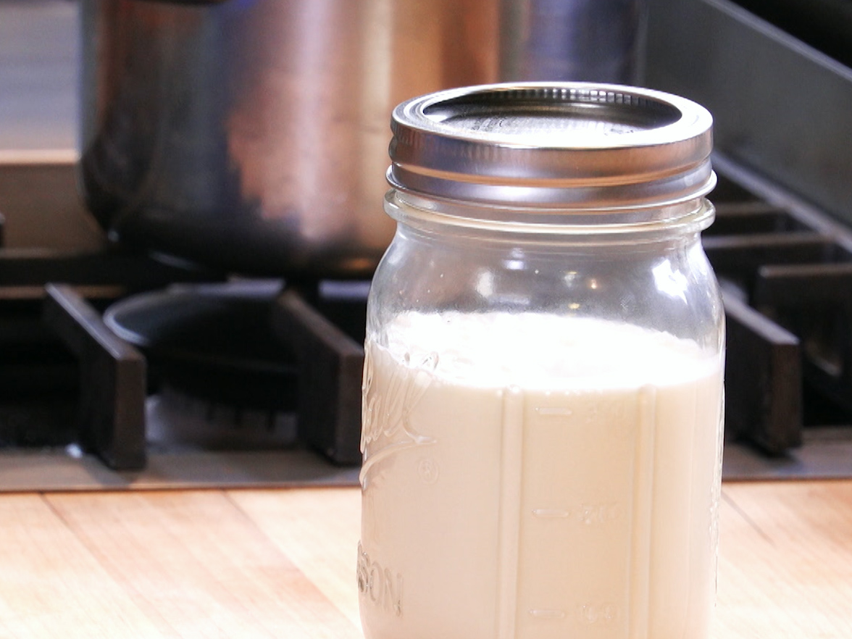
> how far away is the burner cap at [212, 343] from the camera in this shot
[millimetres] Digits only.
902
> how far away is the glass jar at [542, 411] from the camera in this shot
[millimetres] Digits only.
602
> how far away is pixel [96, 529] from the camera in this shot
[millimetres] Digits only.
760
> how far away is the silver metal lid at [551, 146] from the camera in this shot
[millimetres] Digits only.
584
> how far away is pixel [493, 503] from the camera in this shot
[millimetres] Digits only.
610
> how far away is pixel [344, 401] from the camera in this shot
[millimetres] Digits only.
808
